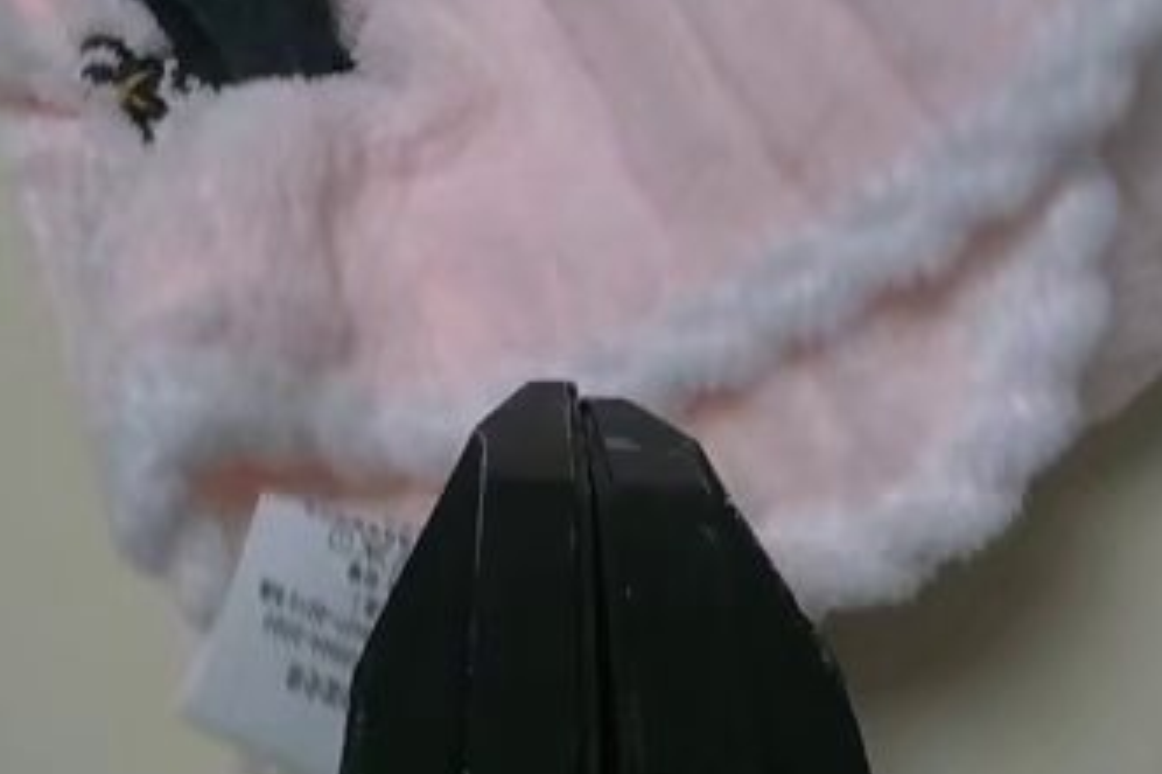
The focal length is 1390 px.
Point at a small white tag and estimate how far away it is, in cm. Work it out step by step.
Pixel: (281, 642)
Edge pixels: (253, 751), (334, 509)
Size in the image = √((334 - 253)² + (751 - 509)²) = 255 px
Real size ≈ 2.3 cm
Depth = focal length · real size / size in the image = 1390 · 2.3 / 255 = 12.5 cm
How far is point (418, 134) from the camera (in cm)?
15.2
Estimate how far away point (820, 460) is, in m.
0.12
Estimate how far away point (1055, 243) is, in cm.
12.3
